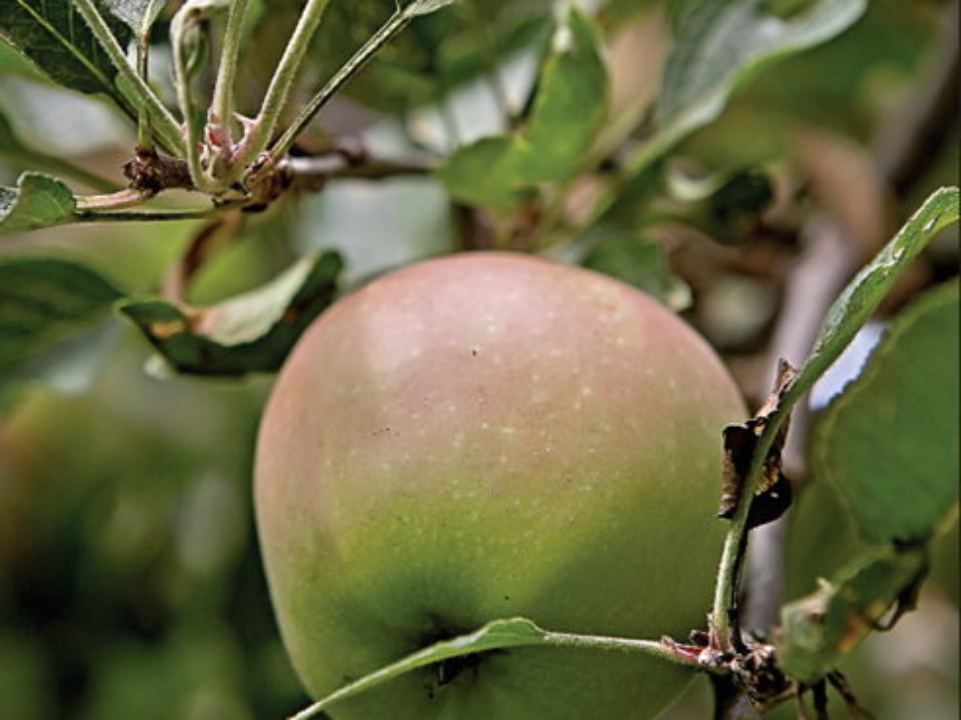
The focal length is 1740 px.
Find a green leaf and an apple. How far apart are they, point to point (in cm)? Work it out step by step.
Green leaf: at (850, 327), depth: about 22.4 cm
Apple: at (494, 507), depth: about 22.8 cm
Offset in the image plane: about 5.1 cm
Depth offset = 22.8 - 22.4 = 0.4 cm
Total distance = sqrt(offset in the image plane^2 + depth offset^2) = sqrt(5.1^2 + 0.4^2) = 5.1 cm
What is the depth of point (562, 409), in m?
0.235
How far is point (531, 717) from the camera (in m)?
0.238
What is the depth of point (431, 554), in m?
0.229
